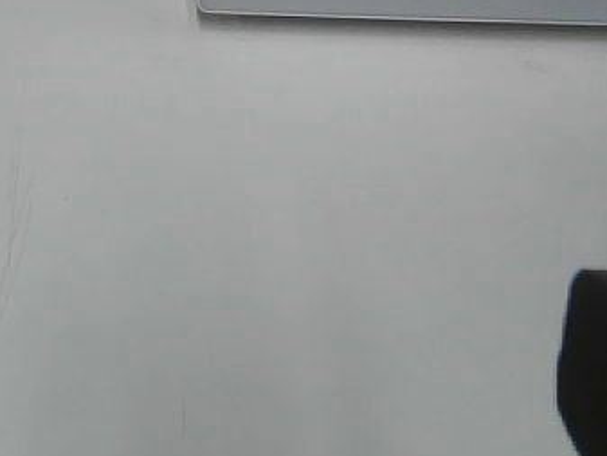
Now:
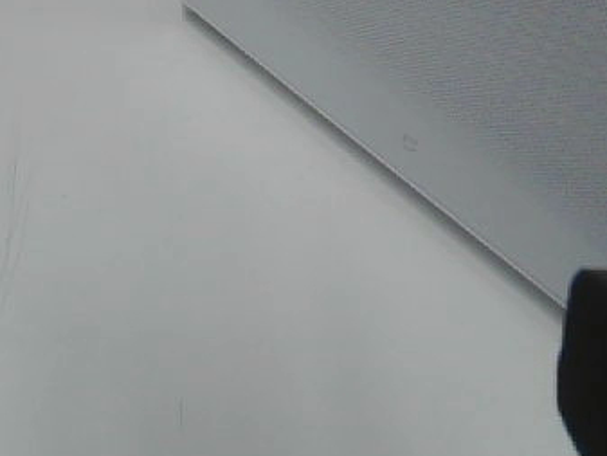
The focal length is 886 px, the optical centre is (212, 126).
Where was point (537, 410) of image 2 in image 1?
[545, 407]
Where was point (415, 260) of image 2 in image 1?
[421, 263]
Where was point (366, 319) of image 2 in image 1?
[372, 324]
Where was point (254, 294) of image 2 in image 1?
[259, 298]
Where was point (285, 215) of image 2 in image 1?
[290, 218]
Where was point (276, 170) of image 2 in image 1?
[281, 172]
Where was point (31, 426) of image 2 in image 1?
[34, 432]
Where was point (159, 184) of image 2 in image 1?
[163, 187]
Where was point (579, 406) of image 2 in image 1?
on the gripper
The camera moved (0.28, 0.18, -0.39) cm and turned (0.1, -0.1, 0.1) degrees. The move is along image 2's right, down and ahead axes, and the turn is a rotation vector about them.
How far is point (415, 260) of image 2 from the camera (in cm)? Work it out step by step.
In image 1: (421, 263)
Lens distortion: small
With the camera's turn undone = (421, 263) rotated by (-0.1, 0.1, -0.1) degrees = (423, 264)
Parallax in x = 423 - 415 = 8 px, too small to triangulate
Estimated depth ≈ 44.1 cm
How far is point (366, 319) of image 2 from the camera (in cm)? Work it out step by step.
In image 1: (372, 324)
Lens distortion: small
With the camera's turn undone = (372, 324) rotated by (-0.1, 0.1, -0.1) degrees = (374, 325)
Parallax in x = 374 - 366 = 8 px, too small to triangulate
Estimated depth ≈ 41.6 cm
